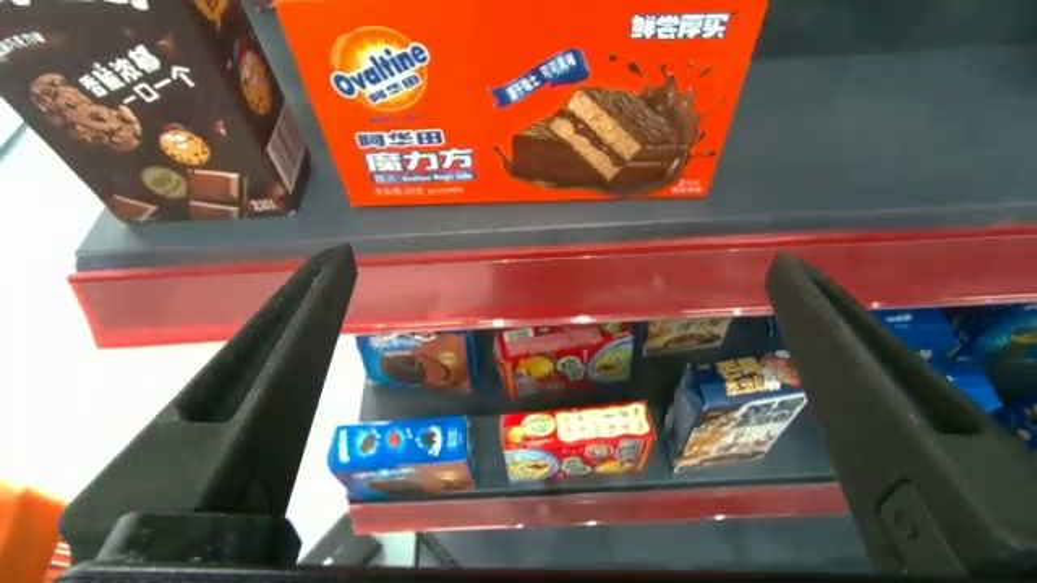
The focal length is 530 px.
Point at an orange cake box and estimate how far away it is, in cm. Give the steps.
Pixel: (535, 99)
Edge pixels: (311, 102), (736, 102)
Size in the image = 736 - 311 = 425 px
True size ≈ 16.9 cm
Distance = focal length · true size / size in the image = 530 · 16.9 / 425 = 21.1 cm
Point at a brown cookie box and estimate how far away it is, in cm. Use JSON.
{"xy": [138, 81], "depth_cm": 19.5}
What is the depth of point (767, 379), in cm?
47.1
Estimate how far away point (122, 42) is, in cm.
18.3
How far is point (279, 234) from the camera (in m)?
0.253
